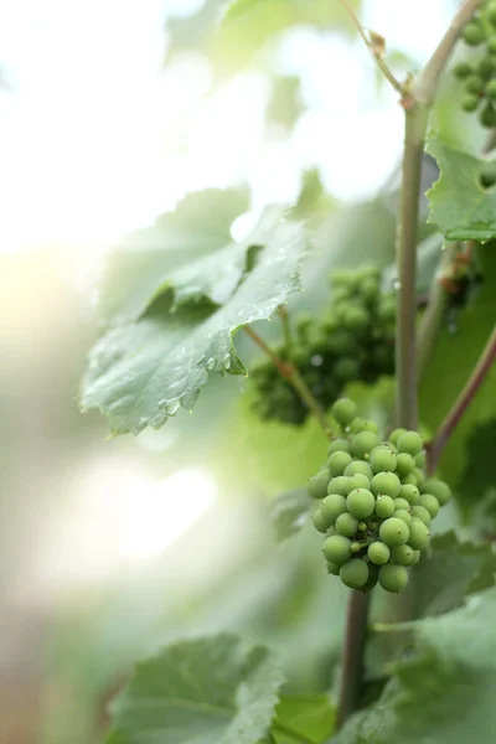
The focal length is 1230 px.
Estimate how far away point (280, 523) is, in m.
0.625
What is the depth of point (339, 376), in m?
0.690
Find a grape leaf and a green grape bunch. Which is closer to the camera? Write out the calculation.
Grape leaf: at (185, 344), depth ≈ 58.2 cm
Green grape bunch: at (373, 502), depth ≈ 49.0 cm
Comparison: 49.0 < 58.2
Closer: green grape bunch
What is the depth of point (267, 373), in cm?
70.4
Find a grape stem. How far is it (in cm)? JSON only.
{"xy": [293, 381], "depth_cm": 66.1}
